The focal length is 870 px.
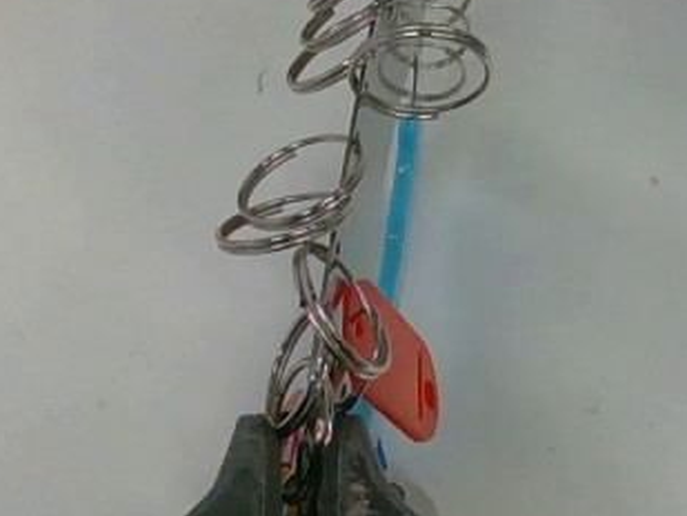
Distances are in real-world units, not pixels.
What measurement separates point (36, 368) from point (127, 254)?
0.049m

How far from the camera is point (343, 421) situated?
136mm

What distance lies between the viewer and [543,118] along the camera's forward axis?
27.3 centimetres

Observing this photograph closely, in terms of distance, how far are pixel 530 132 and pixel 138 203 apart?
13.4cm

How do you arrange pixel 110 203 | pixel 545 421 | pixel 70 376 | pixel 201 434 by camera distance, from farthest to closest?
1. pixel 110 203
2. pixel 70 376
3. pixel 201 434
4. pixel 545 421

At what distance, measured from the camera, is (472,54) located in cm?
28.7

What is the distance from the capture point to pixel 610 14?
0.918 feet

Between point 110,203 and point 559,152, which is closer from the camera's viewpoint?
point 559,152

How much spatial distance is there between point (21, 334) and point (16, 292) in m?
0.017

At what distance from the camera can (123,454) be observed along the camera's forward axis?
26.9 centimetres

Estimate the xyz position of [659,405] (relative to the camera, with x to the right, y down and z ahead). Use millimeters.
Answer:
(84, 40, 232)

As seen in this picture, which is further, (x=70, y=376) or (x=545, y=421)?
(x=70, y=376)

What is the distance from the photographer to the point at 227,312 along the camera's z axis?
27.8cm

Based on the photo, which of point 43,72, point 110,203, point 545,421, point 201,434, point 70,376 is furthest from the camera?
point 43,72

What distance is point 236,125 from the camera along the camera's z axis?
304 millimetres

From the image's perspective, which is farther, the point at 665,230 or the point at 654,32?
the point at 654,32

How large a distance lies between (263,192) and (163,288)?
46 mm

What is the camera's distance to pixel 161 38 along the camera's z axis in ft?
1.077

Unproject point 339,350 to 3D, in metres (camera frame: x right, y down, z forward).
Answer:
(-0.001, 0.015, 0.144)

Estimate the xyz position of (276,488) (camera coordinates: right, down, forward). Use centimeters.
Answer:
(-0.8, 2.9, 10.6)

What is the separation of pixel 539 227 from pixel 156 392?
12.9 cm

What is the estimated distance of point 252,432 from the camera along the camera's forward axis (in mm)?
131

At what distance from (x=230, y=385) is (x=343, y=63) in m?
0.109
